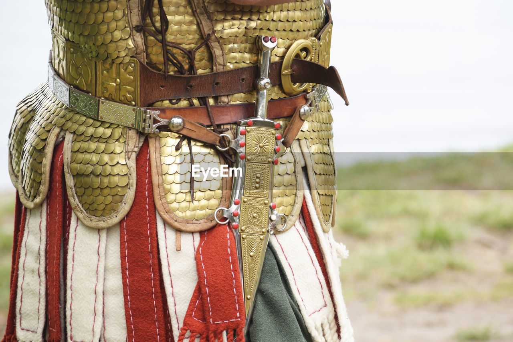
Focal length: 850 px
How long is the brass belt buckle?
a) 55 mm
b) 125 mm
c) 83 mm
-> c) 83 mm
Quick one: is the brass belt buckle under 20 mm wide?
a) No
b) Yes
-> a) No
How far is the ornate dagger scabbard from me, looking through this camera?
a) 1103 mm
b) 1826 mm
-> a) 1103 mm
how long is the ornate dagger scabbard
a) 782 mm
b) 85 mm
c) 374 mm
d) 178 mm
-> c) 374 mm
